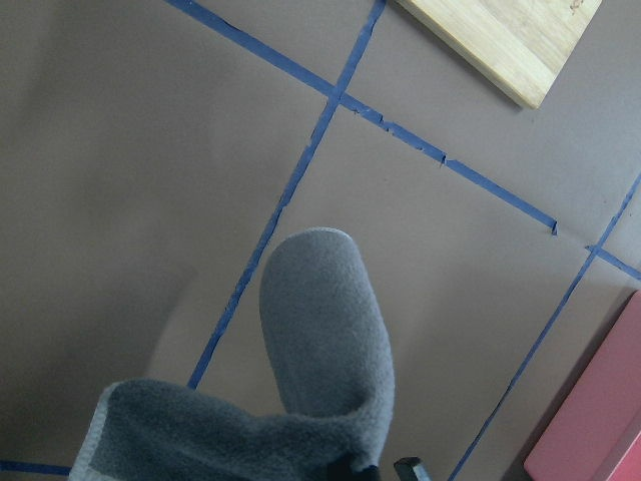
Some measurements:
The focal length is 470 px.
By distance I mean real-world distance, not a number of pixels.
A straight line from the point at <40, 273> to the point at <445, 103> would be 36.0 cm long.
The distance from the camera to the point at <288, 149> comes out to 38.1 cm.
Looking at the point at <60, 79> and the point at <463, 18>, what sits nearer the lens is the point at <60, 79>.
Between the point at <463, 18> and the point at <78, 408>, the distance is 45.6 cm.
